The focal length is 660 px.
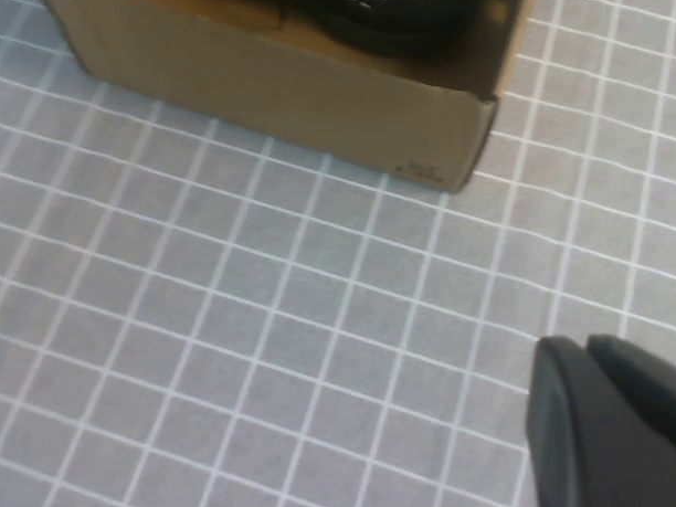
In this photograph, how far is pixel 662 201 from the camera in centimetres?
51.1

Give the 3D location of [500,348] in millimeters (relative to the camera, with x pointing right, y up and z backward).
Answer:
(114, -67, -468)

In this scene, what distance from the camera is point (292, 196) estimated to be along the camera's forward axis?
510 mm

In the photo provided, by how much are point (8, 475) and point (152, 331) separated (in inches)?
5.07

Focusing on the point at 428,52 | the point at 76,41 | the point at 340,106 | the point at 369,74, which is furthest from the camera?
the point at 428,52

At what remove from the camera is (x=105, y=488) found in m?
0.432

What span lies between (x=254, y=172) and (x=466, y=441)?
0.824 ft

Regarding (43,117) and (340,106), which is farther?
(43,117)

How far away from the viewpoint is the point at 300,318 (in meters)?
0.475

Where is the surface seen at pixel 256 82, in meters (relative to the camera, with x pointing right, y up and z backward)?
(-0.056, 0.118, -0.458)

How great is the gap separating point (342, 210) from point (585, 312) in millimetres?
190

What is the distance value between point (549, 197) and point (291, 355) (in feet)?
0.753

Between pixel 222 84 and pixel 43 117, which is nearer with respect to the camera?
pixel 222 84

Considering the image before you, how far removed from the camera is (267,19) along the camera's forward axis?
566mm

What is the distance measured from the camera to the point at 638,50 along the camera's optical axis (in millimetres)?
562

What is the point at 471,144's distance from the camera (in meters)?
0.436

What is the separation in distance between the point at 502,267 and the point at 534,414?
14.93 inches

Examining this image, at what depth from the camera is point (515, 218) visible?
50.5 centimetres

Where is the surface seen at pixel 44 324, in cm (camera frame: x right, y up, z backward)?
(-20.8, -5.0, -47.0)

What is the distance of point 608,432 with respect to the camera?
87 millimetres

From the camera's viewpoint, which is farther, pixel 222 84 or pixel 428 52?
pixel 428 52

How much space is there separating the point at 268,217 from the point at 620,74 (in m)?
0.310

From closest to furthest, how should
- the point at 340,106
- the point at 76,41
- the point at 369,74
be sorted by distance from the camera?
the point at 369,74, the point at 340,106, the point at 76,41
